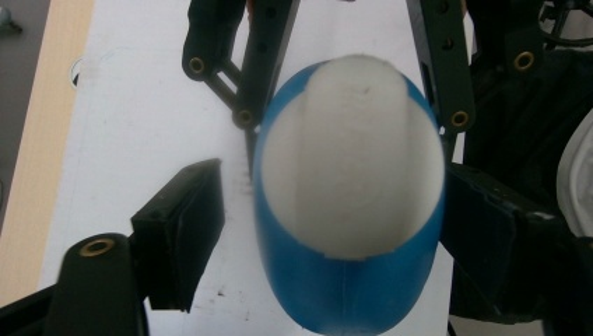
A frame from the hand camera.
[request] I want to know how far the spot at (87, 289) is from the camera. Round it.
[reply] About 7 centimetres.
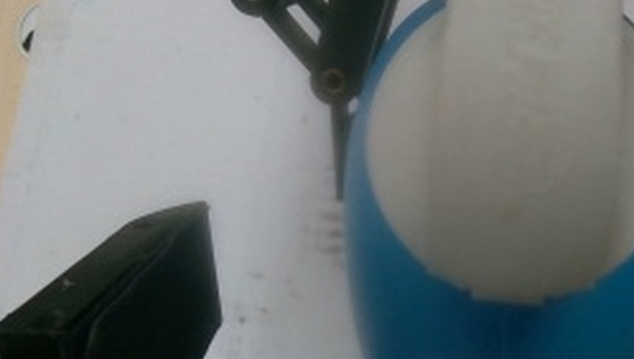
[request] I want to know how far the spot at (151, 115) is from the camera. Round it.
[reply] About 43 centimetres.
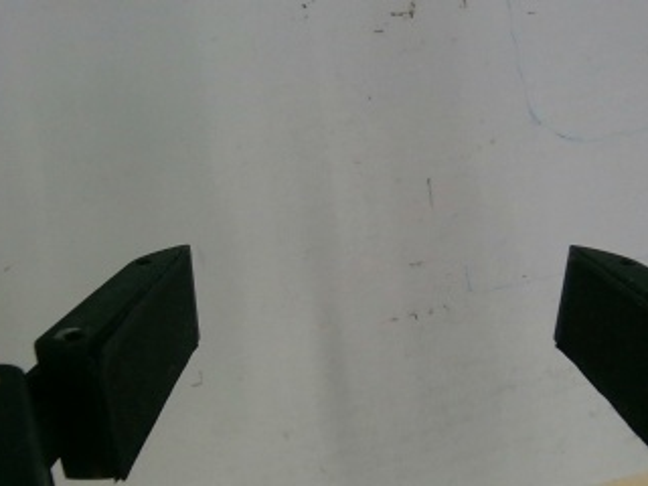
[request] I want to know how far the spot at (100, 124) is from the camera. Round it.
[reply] About 22 centimetres.
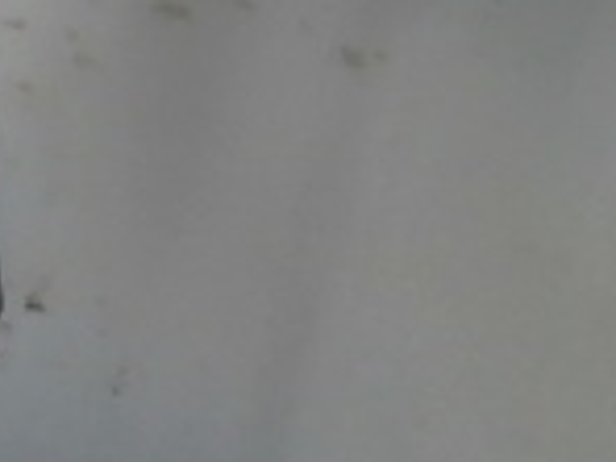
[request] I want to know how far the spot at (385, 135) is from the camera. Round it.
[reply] About 32 centimetres.
